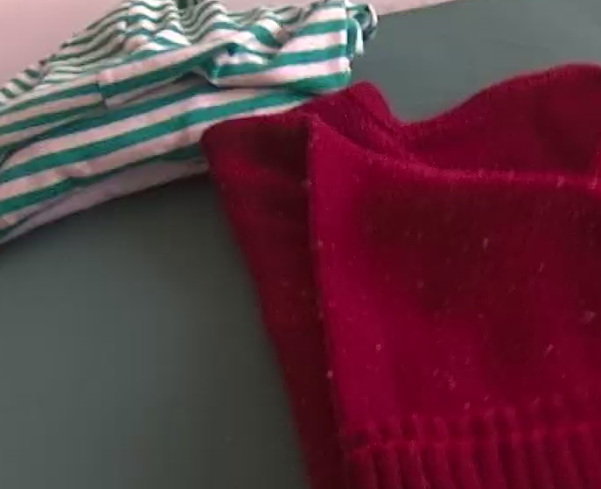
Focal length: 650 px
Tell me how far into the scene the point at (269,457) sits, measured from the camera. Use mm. The camera is 239 millimetres from the point at (269,457).
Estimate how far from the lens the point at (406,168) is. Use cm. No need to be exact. Somewhere near 31 centimetres.
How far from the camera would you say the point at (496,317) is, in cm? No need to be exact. Around 23 centimetres.
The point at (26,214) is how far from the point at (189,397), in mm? The distance is about 214 millimetres.
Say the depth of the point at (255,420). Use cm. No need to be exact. The camera is 25 centimetres from the point at (255,420).
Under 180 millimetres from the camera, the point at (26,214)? no
